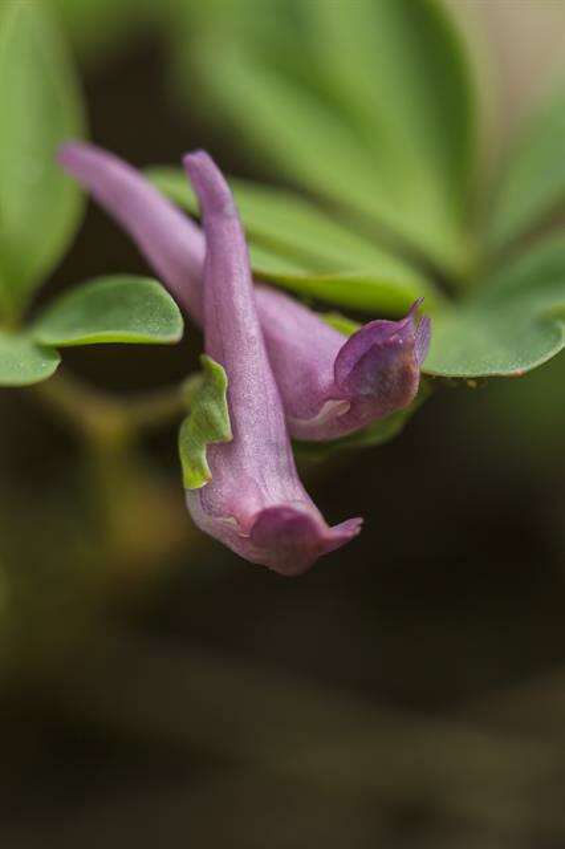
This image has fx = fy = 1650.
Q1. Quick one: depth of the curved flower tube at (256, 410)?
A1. about 0.077 metres

